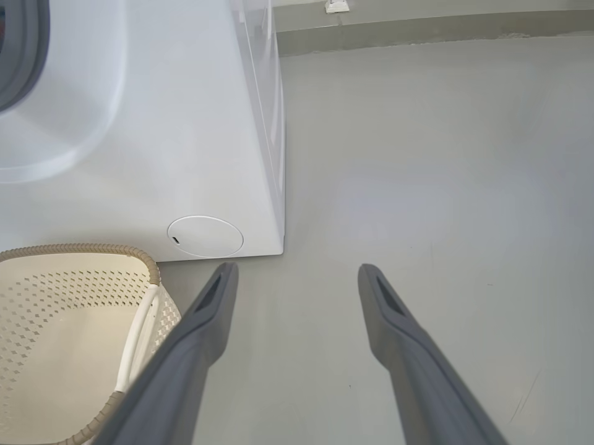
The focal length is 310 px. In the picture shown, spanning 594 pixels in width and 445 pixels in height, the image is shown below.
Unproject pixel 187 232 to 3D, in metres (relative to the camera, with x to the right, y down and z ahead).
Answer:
(-0.159, 0.014, 0.431)

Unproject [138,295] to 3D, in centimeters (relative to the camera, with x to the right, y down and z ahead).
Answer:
(-23.7, 10.9, 44.1)

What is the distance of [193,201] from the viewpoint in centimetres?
37.7

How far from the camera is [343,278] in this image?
0.470m

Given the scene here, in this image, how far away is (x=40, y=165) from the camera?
33.3 centimetres

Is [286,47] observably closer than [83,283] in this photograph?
No

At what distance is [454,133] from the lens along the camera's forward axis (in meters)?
0.639

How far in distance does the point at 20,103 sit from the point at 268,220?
11.65 inches

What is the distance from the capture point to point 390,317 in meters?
0.077

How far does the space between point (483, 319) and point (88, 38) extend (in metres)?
0.541

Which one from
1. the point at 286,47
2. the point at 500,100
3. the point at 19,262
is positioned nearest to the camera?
the point at 19,262

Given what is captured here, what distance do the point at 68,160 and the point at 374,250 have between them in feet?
1.415

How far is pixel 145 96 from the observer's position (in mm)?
262

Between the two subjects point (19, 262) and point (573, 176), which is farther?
point (573, 176)

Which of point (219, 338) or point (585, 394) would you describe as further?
point (585, 394)

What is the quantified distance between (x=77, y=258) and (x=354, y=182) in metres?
0.467

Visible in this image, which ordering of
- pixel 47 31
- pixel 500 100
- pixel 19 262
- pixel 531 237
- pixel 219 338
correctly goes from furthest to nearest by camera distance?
pixel 500 100, pixel 531 237, pixel 19 262, pixel 47 31, pixel 219 338

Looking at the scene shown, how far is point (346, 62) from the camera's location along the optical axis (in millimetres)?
838

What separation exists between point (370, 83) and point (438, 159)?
11.74 inches

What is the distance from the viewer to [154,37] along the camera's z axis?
22.4 cm

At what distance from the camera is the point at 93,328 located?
0.461 m

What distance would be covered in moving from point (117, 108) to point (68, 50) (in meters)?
0.059

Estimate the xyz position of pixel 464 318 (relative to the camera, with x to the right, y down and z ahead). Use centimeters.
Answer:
(22.8, 13.2, 41.6)
